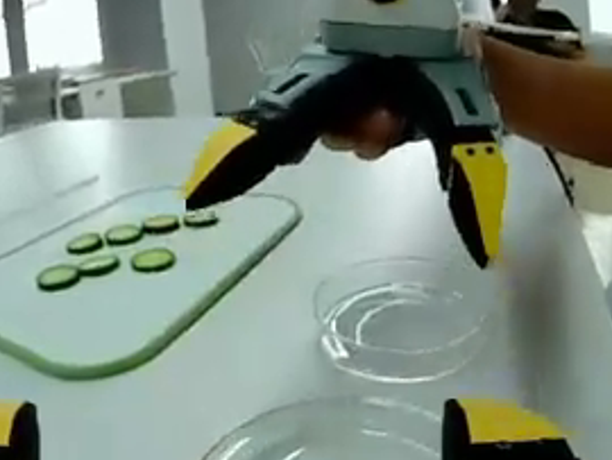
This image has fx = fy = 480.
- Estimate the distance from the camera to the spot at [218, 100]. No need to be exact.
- 5.50 metres
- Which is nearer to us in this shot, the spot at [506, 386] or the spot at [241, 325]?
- the spot at [506, 386]
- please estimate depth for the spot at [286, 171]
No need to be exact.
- 0.58 metres
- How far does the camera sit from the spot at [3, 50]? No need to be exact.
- 5.00 metres
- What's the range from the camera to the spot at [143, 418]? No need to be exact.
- 0.20 metres
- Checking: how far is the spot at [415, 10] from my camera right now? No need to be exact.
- 0.22 metres
